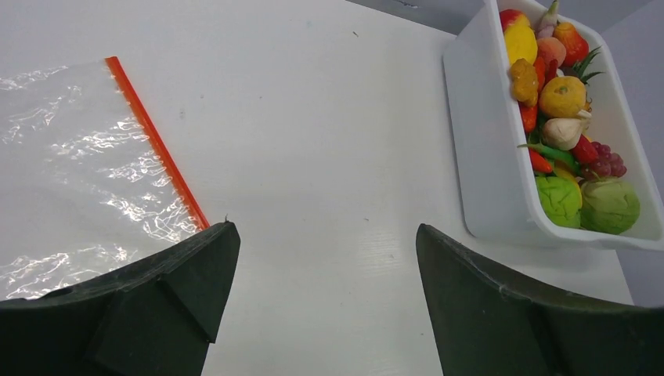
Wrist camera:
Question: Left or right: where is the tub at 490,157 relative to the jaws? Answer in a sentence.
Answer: The tub at 490,157 lies to the gripper's right.

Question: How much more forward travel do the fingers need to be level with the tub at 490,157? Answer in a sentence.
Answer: The forward offset of the tub at 490,157 from the gripper's fingertips along the tool axis is 27 centimeters.

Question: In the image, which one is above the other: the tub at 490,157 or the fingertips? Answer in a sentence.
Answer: In the image, the tub at 490,157 is above the fingertips.

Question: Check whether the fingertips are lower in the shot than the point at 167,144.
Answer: Yes.

